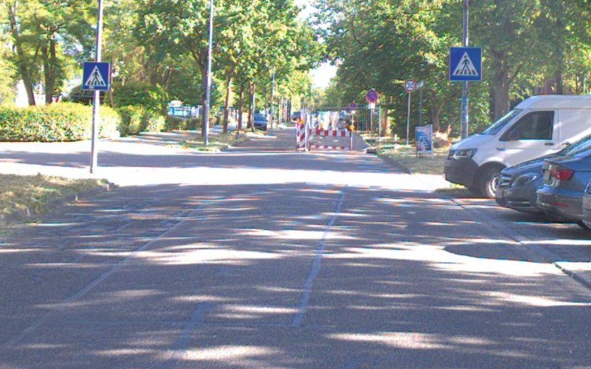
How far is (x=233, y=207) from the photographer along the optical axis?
18676mm

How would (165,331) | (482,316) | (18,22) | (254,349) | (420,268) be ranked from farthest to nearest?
1. (18,22)
2. (420,268)
3. (482,316)
4. (165,331)
5. (254,349)

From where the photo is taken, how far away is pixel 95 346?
733 cm

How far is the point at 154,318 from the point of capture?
8314mm

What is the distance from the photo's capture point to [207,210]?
18112 millimetres

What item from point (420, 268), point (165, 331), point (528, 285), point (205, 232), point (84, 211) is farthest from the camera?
point (84, 211)

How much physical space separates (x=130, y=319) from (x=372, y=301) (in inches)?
81.2

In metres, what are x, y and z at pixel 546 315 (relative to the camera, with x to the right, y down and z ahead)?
(2.01, 1.00, 8.83)

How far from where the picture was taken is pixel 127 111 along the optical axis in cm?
6421

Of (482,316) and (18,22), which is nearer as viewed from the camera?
(482,316)

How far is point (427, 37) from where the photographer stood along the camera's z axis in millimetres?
58138

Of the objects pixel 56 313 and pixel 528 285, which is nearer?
pixel 56 313

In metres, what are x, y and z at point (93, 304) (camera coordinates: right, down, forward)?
(-1.62, 0.91, 9.01)

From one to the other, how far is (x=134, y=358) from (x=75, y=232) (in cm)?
830

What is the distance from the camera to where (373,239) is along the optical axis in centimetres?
1401

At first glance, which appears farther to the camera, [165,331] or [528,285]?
[528,285]

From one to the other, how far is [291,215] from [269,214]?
39 centimetres

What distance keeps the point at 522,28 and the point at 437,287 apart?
25.1m

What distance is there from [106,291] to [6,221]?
7.46 metres

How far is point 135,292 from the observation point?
9.71m

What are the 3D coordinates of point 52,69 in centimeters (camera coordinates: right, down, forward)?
(-1387, -628, 6361)

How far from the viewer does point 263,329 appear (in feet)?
26.1

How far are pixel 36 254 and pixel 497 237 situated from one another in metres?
6.09
